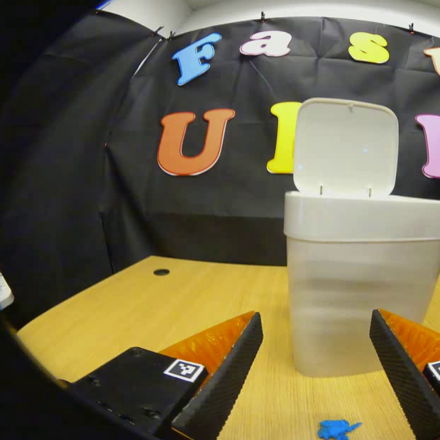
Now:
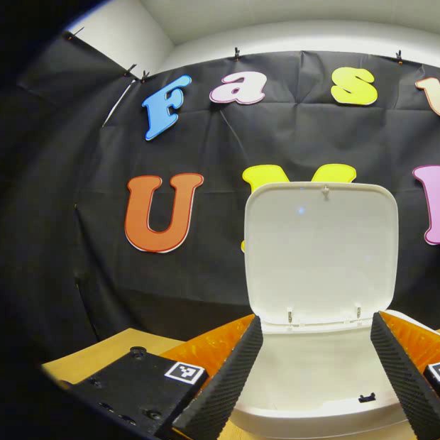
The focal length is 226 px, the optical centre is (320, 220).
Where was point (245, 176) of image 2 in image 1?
[273, 110]
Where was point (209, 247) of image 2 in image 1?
[237, 168]
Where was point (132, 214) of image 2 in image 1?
[165, 145]
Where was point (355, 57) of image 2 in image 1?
[371, 25]
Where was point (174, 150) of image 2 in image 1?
[207, 91]
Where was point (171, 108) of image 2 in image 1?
[202, 59]
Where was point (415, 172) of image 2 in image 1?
[417, 118]
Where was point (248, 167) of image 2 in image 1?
[276, 104]
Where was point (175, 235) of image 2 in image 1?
[207, 159]
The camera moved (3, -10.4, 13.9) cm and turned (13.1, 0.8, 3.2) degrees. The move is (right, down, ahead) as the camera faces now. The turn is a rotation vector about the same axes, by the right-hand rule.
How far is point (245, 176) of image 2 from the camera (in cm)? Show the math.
In image 1: (273, 110)
Lens distortion: too large to triangulate
Depth ≈ 69.8 cm
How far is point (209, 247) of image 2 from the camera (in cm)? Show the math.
In image 1: (237, 168)
Lens distortion: too large to triangulate
Depth ≈ 63.0 cm
